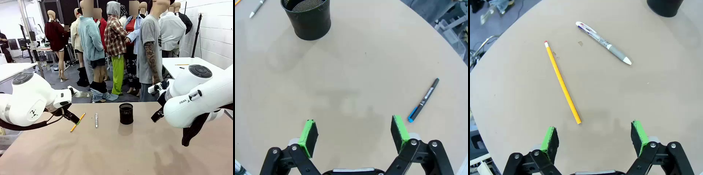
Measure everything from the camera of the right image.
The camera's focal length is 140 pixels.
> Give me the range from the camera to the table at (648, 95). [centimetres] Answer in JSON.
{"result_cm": 23}
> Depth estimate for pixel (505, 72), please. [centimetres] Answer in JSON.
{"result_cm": 30}
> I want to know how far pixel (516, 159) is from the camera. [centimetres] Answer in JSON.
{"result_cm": 8}
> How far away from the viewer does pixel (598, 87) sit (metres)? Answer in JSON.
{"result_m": 0.25}
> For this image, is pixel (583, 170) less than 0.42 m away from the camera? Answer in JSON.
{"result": true}
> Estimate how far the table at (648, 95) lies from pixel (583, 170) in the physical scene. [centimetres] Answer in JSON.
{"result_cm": 19}
